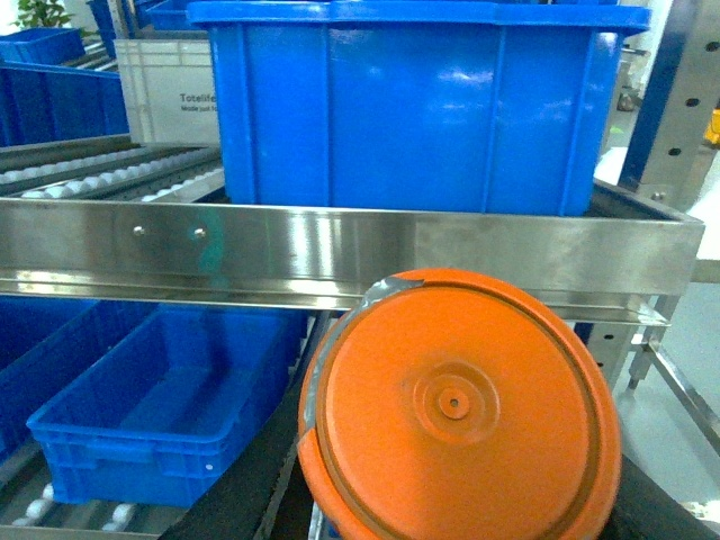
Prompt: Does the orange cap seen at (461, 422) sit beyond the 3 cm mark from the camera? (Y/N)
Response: Y

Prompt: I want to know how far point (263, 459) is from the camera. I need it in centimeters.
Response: Somewhere near 6.5 cm.

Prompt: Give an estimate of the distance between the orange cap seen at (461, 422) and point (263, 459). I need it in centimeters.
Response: Straight line: 2.9 cm.

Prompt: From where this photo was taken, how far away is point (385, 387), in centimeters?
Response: That's 6.5 cm.

